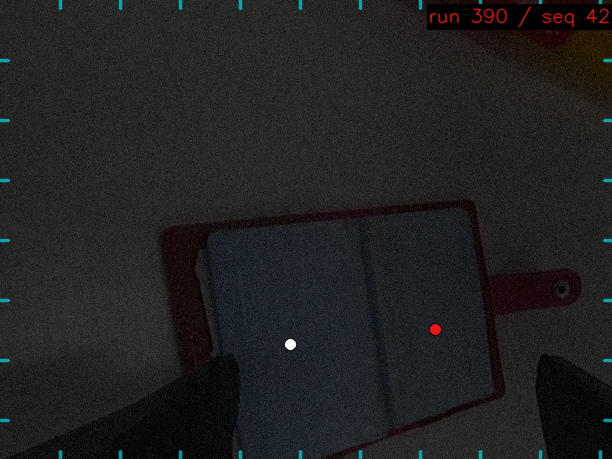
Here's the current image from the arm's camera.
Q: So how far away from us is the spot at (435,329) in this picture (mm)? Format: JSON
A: {"estimate_mm": 285}
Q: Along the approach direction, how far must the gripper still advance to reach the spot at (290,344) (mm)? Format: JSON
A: {"estimate_mm": 57}
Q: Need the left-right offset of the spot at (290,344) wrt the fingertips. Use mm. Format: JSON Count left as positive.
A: {"left_mm": 40}
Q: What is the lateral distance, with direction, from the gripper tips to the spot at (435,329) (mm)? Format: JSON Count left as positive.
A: {"left_mm": -22}
